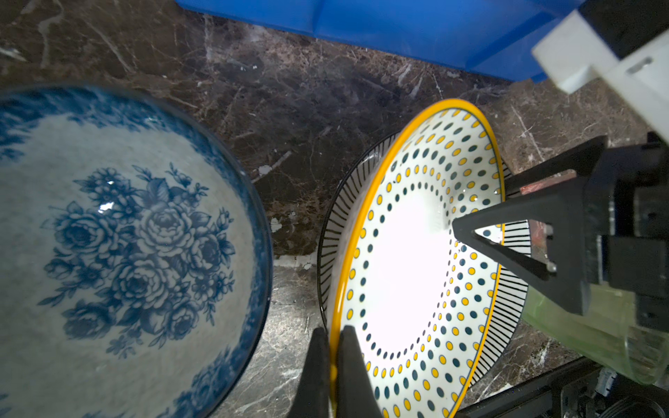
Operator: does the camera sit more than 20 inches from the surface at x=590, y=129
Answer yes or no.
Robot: No.
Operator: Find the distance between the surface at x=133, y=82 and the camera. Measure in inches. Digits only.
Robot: 5.9
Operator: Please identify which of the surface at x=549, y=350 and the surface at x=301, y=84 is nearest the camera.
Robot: surface at x=301, y=84
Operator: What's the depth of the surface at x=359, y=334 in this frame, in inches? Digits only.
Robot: 6.1
